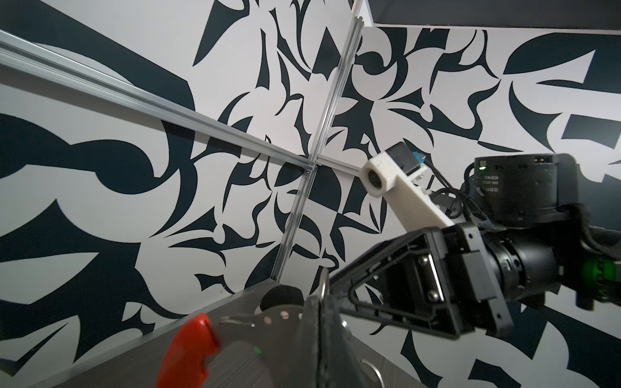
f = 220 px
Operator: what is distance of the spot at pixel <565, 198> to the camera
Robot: about 7.0 in
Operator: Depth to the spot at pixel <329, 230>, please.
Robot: about 30.8 in
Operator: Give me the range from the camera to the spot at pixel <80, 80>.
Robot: about 10.4 in
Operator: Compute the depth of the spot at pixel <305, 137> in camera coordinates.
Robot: about 29.7 in
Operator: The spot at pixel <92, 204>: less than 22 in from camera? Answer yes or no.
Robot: yes
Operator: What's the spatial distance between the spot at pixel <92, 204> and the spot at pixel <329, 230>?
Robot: about 23.8 in
